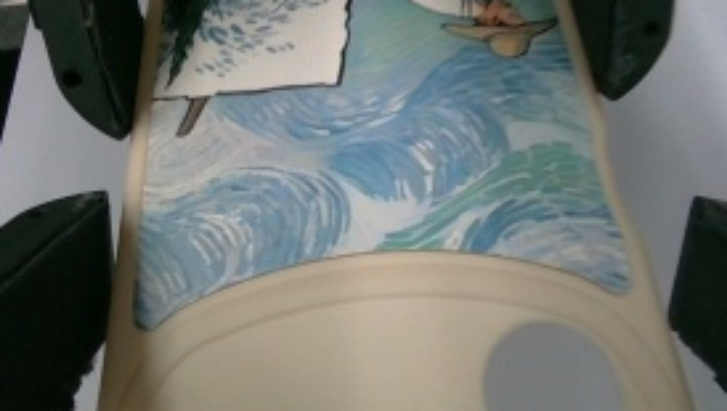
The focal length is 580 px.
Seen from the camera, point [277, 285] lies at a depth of 8.8 cm.
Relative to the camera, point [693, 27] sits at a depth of 23.4 cm.
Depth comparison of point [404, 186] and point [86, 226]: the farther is point [404, 186].
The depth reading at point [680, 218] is 20.1 cm.
